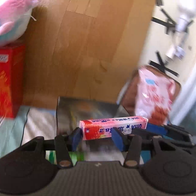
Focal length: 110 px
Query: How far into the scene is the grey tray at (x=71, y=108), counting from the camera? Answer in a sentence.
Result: It's about 25.8 cm away.
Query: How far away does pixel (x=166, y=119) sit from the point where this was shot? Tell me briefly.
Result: About 39.4 cm.
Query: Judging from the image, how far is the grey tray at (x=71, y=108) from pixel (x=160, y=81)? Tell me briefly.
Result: About 33.0 cm apart.
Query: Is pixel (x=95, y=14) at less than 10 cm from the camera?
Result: no
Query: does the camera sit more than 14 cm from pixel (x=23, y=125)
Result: yes
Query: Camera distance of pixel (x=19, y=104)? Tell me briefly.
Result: 28.9 cm or so.
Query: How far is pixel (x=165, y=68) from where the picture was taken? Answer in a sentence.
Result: I'd estimate 41.8 cm.
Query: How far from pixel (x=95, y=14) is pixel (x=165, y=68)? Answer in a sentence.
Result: I'd say 36.1 cm.
